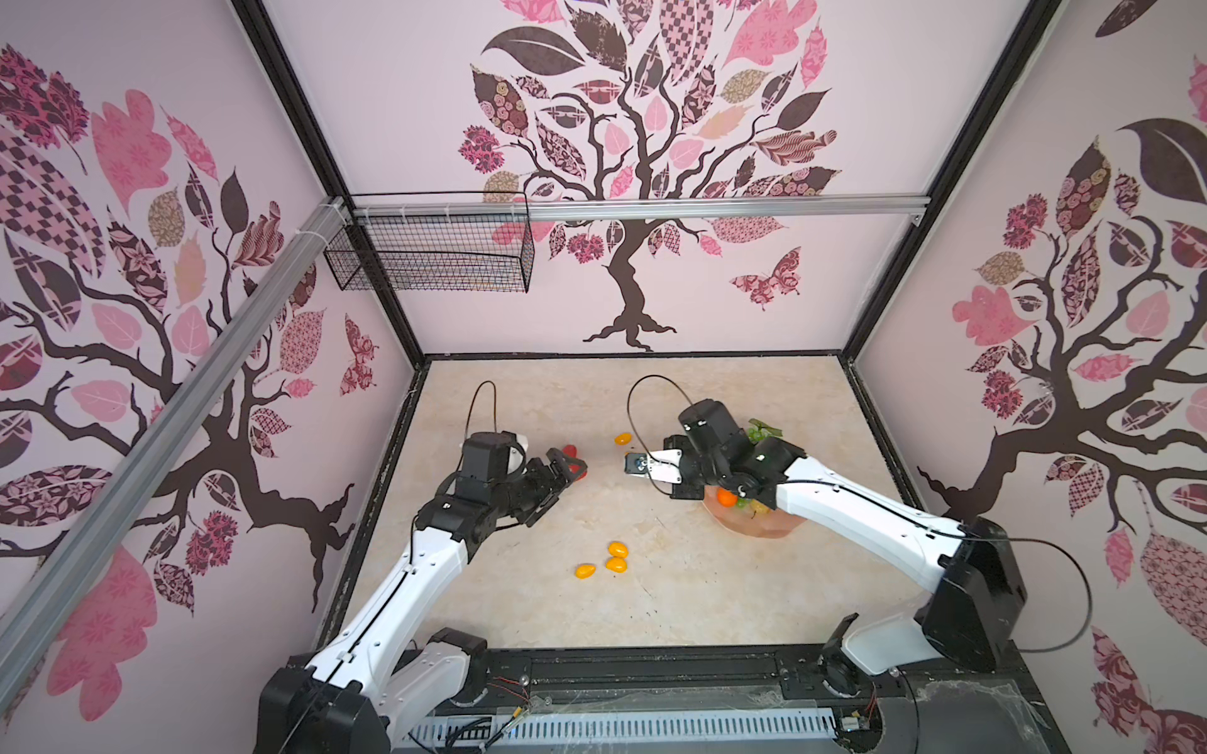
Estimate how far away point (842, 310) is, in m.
1.211
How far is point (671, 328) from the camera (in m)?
1.232
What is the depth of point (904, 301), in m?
1.090
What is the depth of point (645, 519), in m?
0.938
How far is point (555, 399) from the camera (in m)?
1.151
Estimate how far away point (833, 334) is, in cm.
126.1
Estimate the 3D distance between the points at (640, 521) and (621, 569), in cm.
10.8
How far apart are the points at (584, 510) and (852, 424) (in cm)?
67.5
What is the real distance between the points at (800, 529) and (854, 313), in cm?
64.5
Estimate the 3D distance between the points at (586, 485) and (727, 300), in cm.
58.4
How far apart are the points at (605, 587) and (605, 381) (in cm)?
52.2
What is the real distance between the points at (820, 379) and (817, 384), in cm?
2.1
